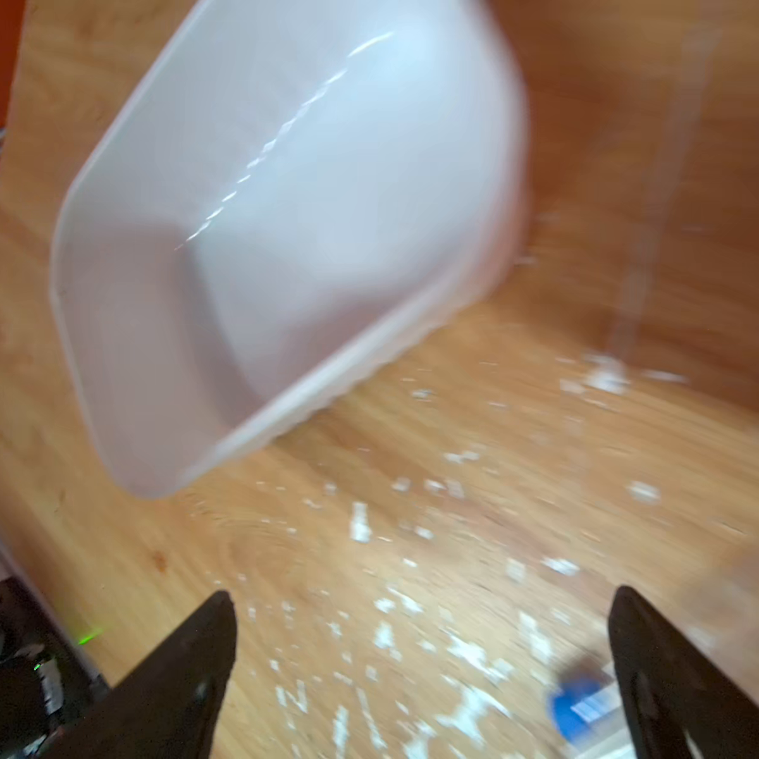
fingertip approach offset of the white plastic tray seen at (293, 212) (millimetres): 190
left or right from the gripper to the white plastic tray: left
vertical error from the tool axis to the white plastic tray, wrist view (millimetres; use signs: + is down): -55
